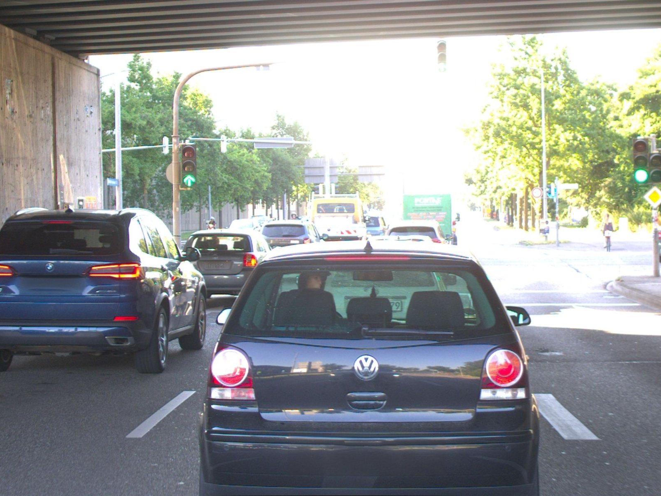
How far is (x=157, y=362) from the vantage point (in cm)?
1444

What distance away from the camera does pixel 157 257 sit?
14574 millimetres

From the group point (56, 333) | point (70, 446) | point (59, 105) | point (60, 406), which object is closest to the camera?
point (70, 446)

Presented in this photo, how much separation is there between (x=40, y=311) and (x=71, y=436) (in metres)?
3.49

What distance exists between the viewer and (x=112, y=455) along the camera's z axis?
380 inches

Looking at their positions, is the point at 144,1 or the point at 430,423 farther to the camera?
the point at 144,1

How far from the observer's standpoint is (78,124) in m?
27.4

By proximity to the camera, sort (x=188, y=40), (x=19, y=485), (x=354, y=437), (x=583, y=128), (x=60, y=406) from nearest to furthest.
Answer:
(x=354, y=437) → (x=19, y=485) → (x=60, y=406) → (x=188, y=40) → (x=583, y=128)

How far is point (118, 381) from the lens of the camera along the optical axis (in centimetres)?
1437

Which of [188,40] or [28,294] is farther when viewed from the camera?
[188,40]

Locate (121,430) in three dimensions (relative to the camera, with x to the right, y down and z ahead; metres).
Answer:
(-1.60, 1.39, 10.86)

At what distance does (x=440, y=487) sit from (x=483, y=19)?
21.0 metres

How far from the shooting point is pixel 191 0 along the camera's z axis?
23.2 m

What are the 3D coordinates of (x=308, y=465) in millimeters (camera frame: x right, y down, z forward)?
(-94, 911, 5970)

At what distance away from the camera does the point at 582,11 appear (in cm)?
2507

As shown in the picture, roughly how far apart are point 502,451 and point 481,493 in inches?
7.9

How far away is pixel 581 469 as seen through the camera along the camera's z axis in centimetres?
916

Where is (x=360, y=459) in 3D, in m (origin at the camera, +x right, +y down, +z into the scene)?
(0.13, 0.89, 6.04)

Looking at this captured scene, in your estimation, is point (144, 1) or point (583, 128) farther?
point (583, 128)

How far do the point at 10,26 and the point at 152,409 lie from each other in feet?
41.6

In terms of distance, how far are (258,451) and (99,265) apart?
7903 mm

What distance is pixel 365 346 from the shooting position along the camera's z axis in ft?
20.0

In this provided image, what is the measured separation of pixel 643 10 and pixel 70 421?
678 inches
